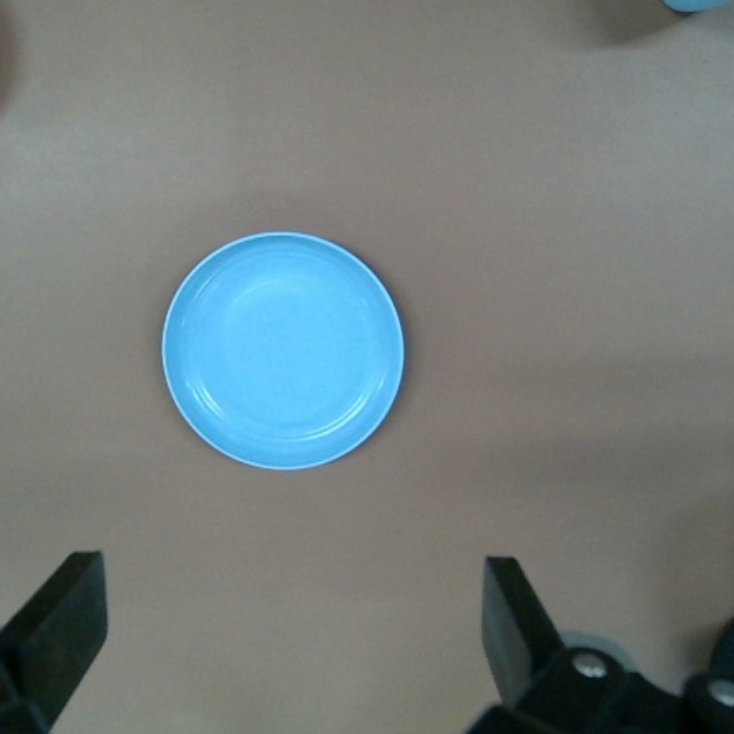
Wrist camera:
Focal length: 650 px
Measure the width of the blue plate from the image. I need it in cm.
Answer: 20.1 centimeters
